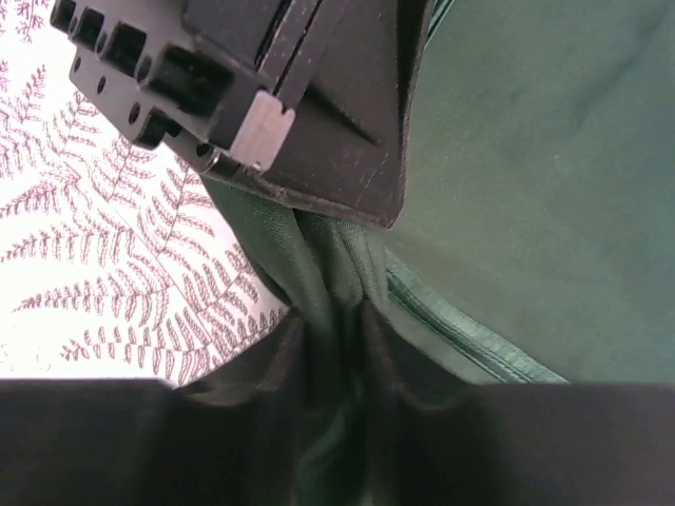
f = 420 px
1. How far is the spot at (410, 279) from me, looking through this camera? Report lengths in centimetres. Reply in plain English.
Somewhere near 15.7 cm.
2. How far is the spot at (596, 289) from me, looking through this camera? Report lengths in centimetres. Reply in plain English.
Somewhere near 17.0 cm.
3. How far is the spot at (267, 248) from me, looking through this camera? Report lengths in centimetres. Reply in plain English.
Somewhere near 13.5 cm.
